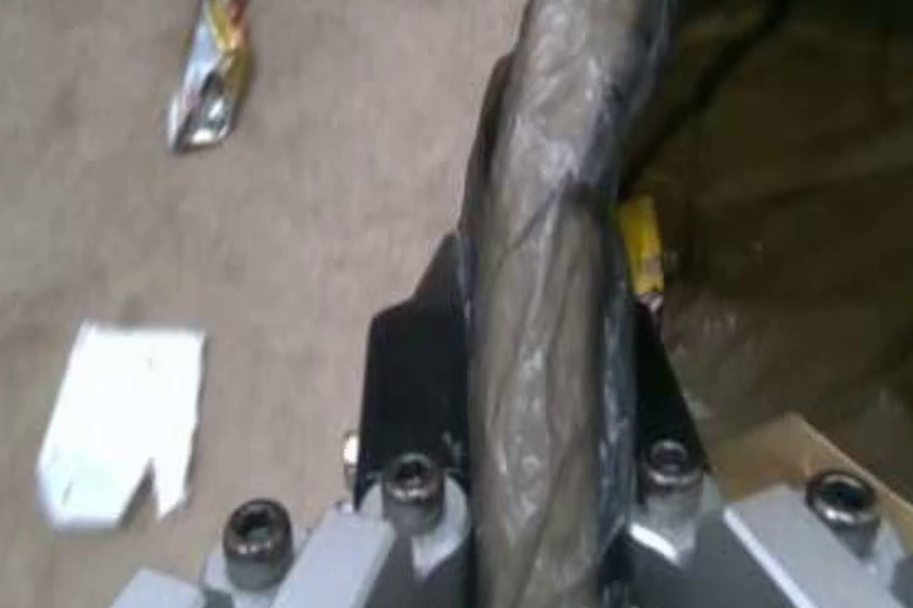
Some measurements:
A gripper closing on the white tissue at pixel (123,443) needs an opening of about 10.4cm.
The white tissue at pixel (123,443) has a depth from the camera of 56.8cm.
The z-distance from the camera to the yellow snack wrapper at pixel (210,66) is 77.1cm.
